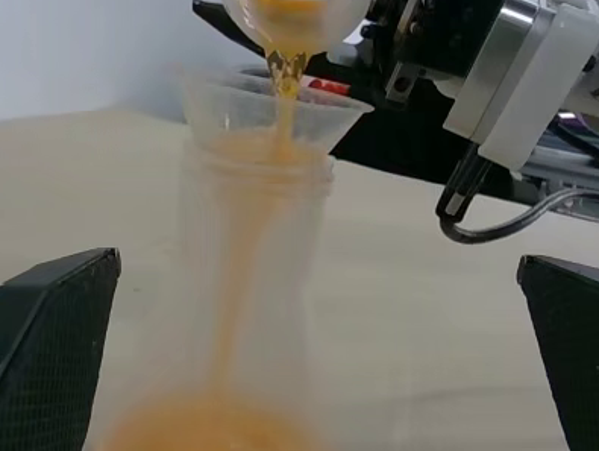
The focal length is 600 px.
[INFO] the point at (18, 380) distance to camera: 6.2 cm.
[INFO] farther from lens, the point at (90, 271) or the point at (38, 430): The point at (90, 271).
[INFO] viewer distance to the point at (564, 369): 8.8 cm.
[INFO] the point at (564, 369) → the point at (18, 380) length: 7.3 cm.
